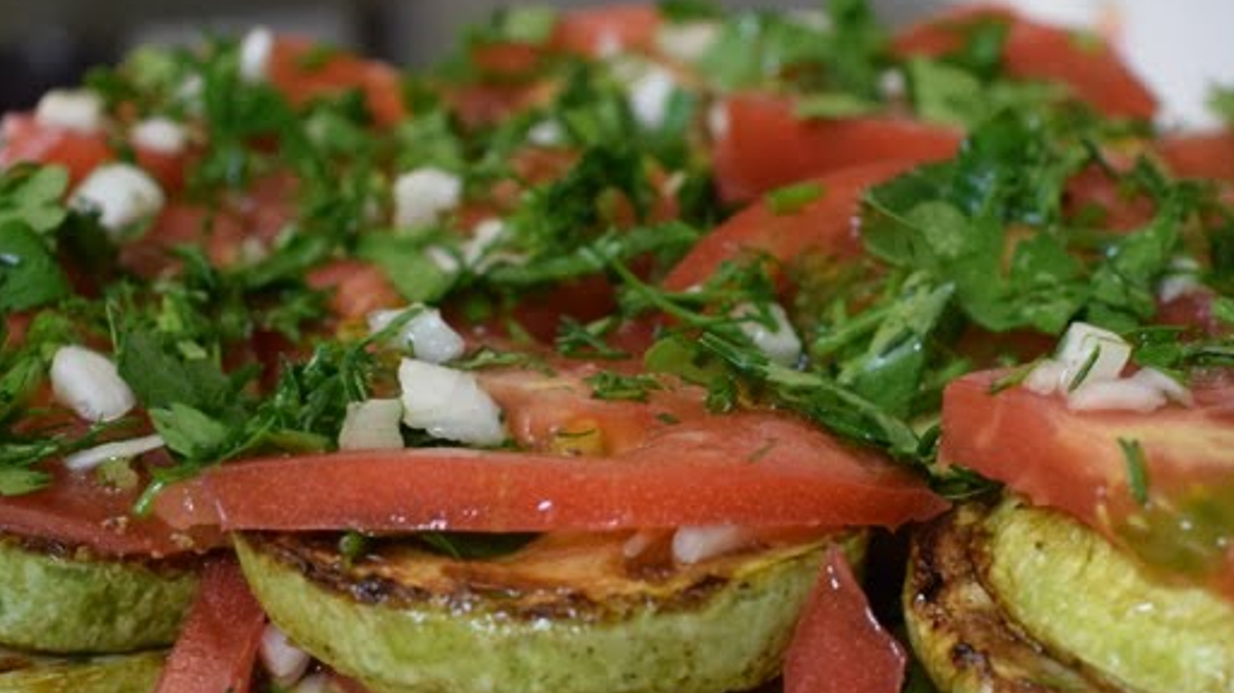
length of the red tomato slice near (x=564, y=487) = 2.9 inches
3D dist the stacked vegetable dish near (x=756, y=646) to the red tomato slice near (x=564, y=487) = 0.9 inches
